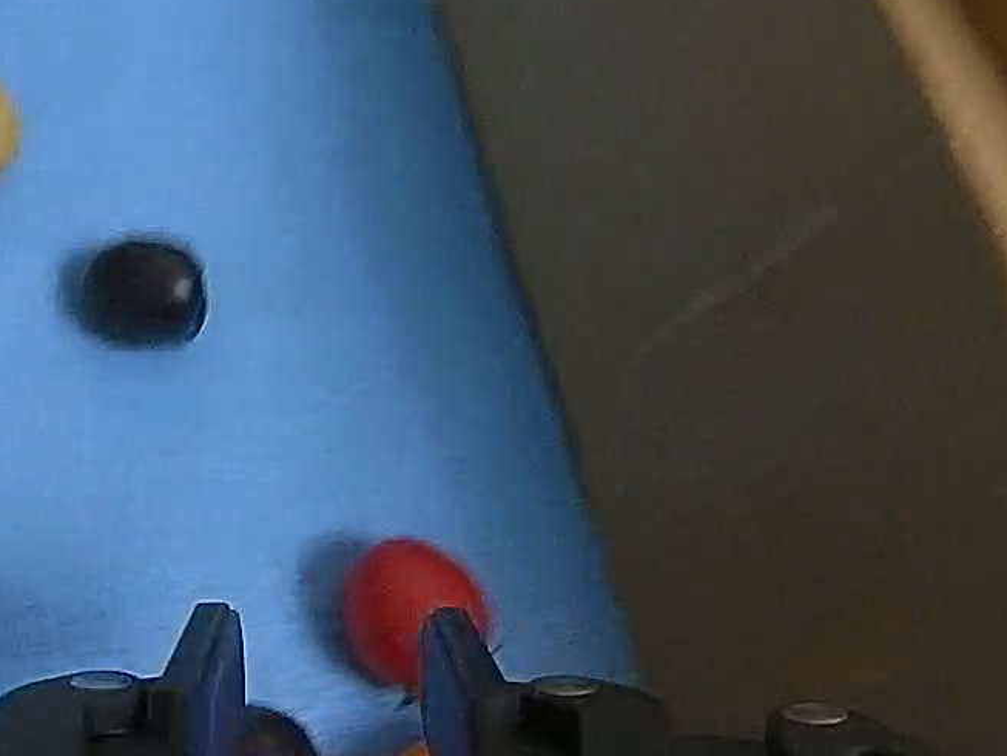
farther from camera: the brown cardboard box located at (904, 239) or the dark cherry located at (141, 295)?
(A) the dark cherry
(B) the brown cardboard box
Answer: A
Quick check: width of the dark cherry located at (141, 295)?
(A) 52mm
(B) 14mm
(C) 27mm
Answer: C
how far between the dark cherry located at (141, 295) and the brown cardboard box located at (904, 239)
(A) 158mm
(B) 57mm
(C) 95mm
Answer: A
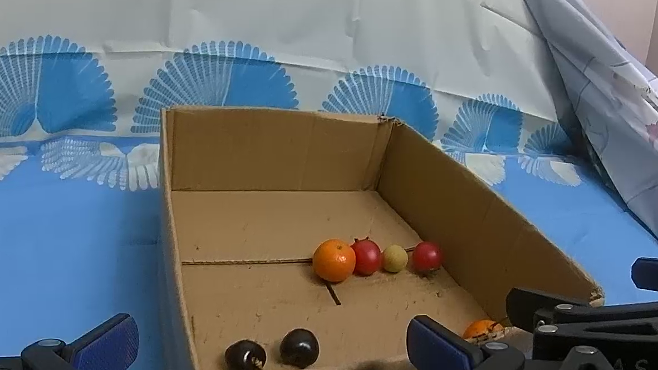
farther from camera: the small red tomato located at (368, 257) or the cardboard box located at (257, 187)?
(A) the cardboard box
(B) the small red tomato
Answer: A
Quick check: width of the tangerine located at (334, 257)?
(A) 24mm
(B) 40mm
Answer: B
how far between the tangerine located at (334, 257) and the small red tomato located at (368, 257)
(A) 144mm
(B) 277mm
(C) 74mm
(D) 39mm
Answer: D
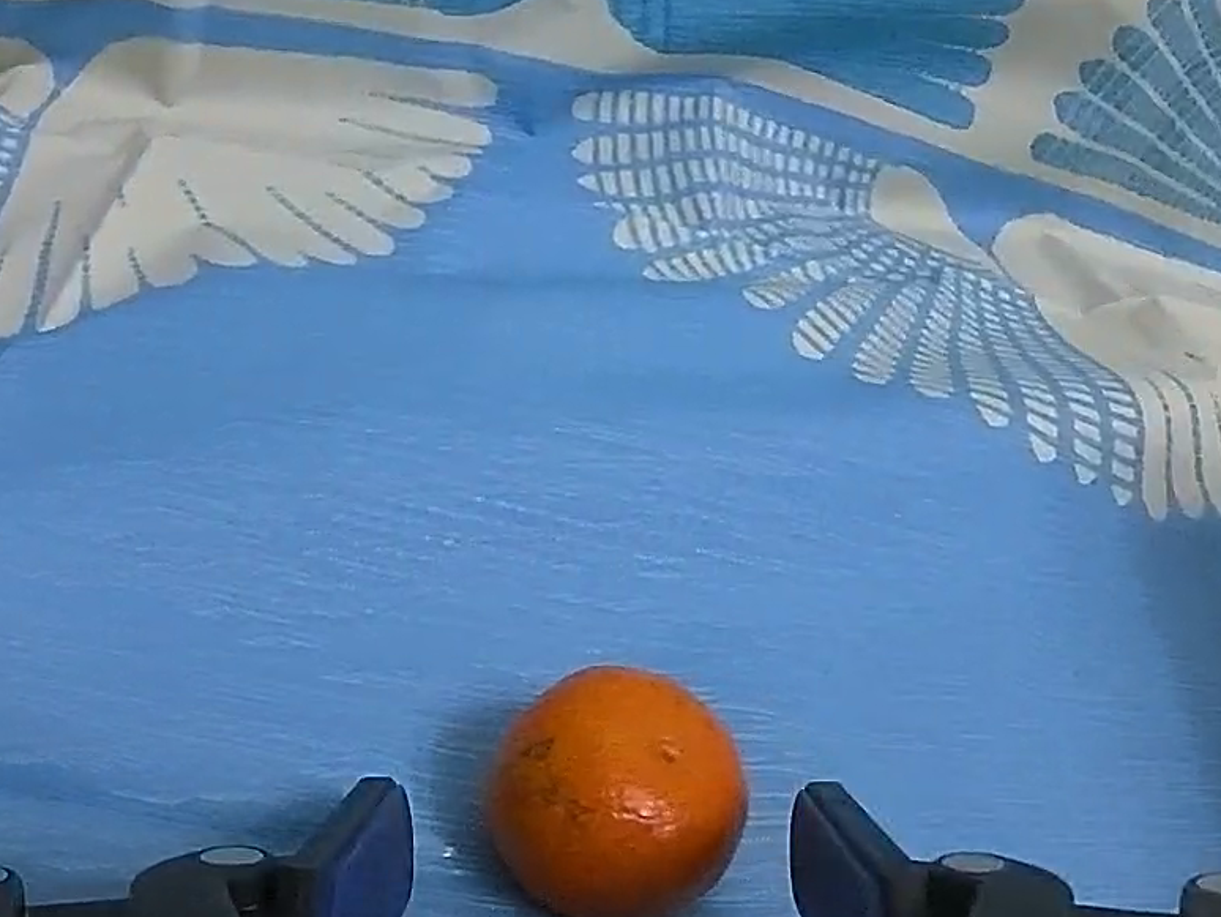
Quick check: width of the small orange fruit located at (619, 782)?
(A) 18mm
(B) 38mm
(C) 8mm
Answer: B
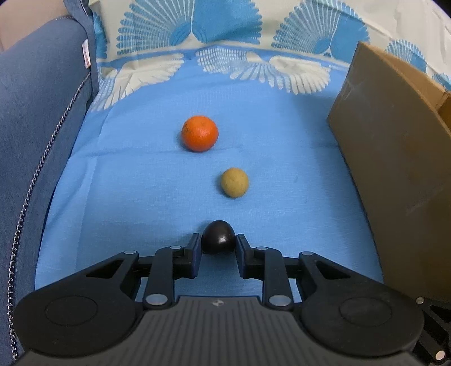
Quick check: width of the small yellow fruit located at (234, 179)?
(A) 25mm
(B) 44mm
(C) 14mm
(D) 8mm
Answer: A
